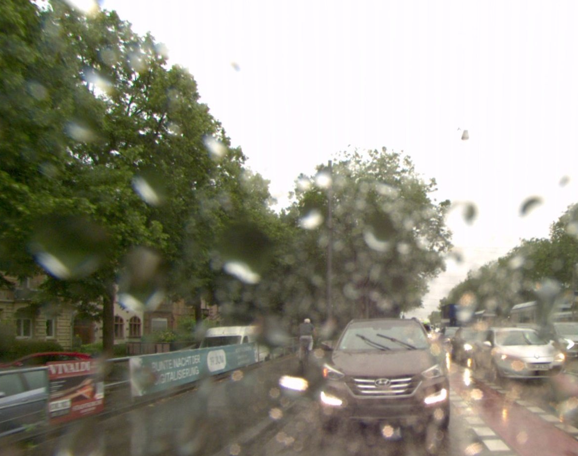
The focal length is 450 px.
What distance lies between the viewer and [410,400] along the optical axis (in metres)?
5.25

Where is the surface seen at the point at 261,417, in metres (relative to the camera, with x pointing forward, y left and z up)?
(7.56, 0.48, -3.22)

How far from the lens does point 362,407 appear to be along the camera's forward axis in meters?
5.34

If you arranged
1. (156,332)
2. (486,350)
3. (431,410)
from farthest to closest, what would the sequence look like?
(156,332) > (486,350) > (431,410)

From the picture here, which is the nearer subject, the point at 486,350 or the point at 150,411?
the point at 150,411

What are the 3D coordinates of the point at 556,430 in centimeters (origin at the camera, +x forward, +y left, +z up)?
(549, -390, -287)

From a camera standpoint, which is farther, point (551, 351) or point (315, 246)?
point (315, 246)

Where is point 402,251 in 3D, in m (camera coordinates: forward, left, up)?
(44.39, -11.51, -2.02)

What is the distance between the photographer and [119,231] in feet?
47.3

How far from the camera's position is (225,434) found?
21.4 ft

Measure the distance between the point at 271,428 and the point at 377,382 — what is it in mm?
2387

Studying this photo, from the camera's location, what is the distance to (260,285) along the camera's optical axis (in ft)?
120

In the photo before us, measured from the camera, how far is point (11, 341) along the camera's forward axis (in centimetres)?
2590

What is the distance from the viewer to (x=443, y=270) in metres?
48.8

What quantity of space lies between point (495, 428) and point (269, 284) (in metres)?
30.4

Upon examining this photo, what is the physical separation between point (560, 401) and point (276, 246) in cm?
2931

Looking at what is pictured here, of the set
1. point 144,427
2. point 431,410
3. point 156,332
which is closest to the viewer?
point 431,410

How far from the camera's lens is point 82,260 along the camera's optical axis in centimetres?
1601

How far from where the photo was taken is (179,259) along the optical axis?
77.3 ft

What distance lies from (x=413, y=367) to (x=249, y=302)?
126 feet

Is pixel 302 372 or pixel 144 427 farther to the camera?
pixel 302 372

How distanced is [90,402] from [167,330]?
47092 mm

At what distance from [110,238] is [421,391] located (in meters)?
11.1
